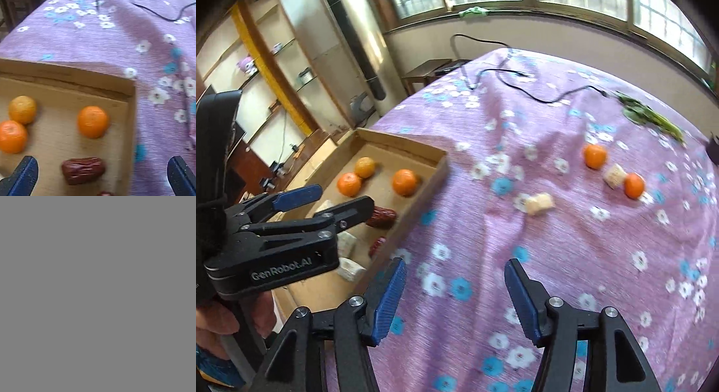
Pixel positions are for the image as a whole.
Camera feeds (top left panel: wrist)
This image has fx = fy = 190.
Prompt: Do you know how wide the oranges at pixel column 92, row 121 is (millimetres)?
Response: about 36 millimetres

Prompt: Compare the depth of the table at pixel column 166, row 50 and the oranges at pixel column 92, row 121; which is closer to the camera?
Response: the oranges

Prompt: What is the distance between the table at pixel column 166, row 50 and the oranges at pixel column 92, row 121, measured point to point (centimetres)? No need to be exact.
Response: about 15 centimetres

